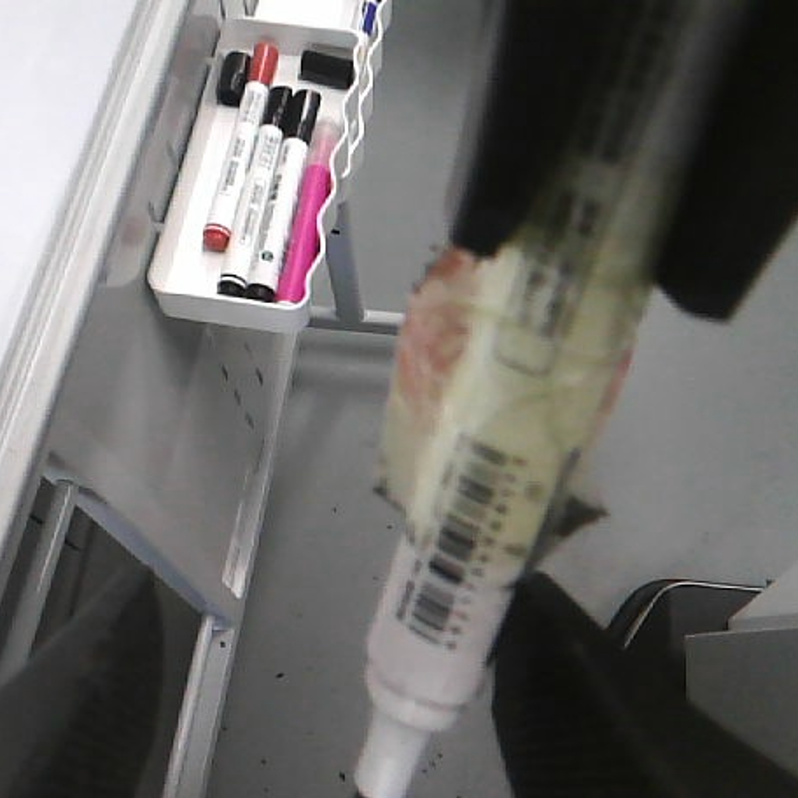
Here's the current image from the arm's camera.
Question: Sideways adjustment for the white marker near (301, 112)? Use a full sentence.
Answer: I need to move sideways to line up with the white marker near (301, 112), and the move is 1.1 centimetres to the left.

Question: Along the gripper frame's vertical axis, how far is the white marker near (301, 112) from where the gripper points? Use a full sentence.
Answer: For the arm to point straight at the white marker near (301, 112), its up/down shift in the gripper's own frame is 4.5 centimetres up.

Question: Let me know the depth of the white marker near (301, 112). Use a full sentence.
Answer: The distance between the lens and the white marker near (301, 112) is 49.4 centimetres.

